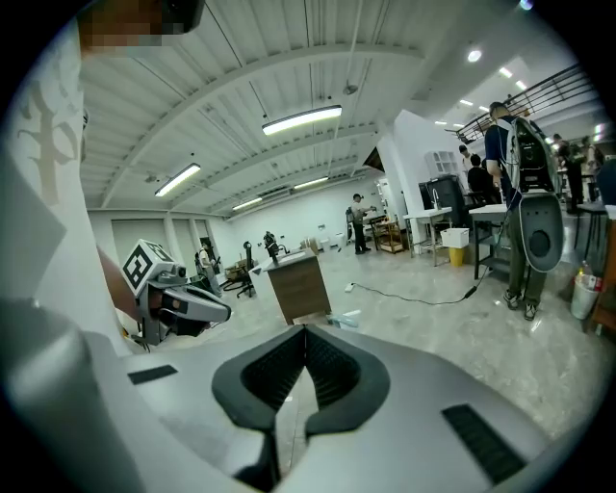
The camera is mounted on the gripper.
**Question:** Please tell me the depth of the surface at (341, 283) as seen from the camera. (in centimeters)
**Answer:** That's 227.7cm.

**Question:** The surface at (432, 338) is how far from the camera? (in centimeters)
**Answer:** Roughly 77.1cm.

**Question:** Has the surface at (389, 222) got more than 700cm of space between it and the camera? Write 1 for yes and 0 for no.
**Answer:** 0

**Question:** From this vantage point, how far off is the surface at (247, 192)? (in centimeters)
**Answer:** The camera is 420.0cm from the surface at (247, 192).

